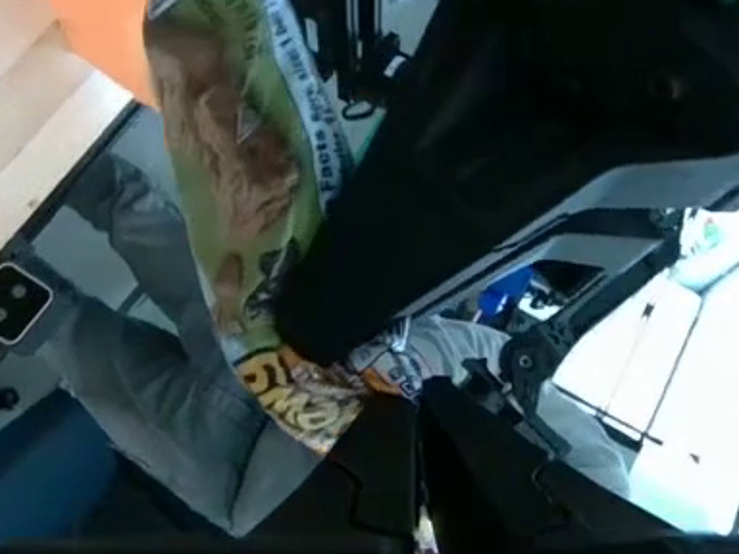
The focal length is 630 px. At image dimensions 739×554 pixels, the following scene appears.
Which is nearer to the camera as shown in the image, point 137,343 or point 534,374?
point 534,374

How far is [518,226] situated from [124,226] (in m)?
1.133

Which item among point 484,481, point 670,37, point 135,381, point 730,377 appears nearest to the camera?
point 484,481

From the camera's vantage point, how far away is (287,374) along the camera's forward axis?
110mm

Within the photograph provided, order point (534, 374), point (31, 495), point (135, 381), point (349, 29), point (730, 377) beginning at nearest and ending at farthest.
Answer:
point (349, 29)
point (534, 374)
point (135, 381)
point (31, 495)
point (730, 377)

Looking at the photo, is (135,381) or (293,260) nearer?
(293,260)

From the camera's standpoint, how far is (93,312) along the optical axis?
3.596 ft

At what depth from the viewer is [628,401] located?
3.229 m

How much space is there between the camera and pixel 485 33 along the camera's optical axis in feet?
0.346

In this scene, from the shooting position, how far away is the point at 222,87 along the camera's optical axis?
11.1cm

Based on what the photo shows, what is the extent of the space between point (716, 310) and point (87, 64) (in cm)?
349.5

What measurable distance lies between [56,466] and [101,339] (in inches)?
17.33

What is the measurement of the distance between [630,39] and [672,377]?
134.91 inches

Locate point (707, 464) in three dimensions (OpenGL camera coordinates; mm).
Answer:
(1537, -857, -2843)

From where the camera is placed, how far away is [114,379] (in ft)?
3.282

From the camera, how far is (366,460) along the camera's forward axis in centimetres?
7.3

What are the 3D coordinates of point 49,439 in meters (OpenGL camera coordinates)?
(-0.649, -0.330, -1.230)

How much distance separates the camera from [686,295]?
11.317 feet

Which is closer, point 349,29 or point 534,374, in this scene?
point 349,29

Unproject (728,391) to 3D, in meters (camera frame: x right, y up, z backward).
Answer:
(1.703, -0.546, -2.975)

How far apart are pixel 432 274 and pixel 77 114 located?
0.378 metres

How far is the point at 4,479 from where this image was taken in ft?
3.823

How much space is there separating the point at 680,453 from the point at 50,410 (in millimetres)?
2746
